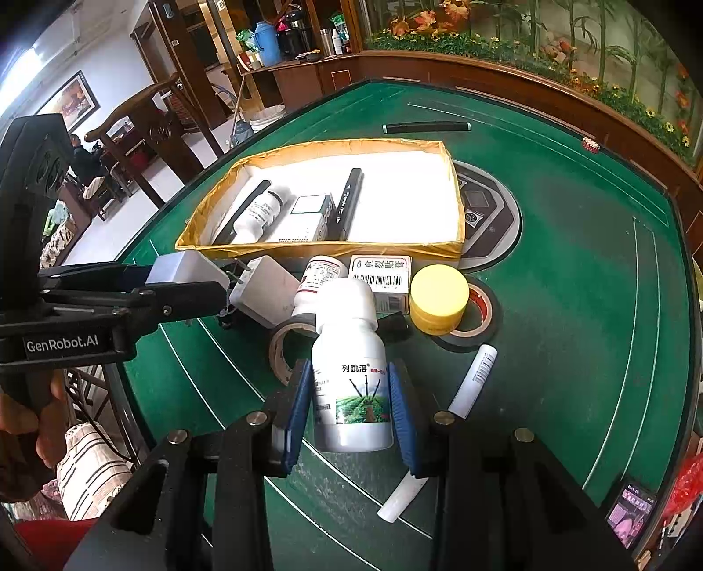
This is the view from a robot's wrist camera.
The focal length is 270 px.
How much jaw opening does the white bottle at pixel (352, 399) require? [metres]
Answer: Best guess: 0.031 m.
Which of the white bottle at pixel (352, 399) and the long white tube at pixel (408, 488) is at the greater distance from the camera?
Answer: The long white tube lies farther out.
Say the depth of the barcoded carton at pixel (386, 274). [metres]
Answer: The depth is 0.195 m.
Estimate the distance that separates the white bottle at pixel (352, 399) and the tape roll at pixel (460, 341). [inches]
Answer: Best guess: 4.4 in.
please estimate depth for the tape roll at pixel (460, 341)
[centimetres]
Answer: Around 18.0 cm.
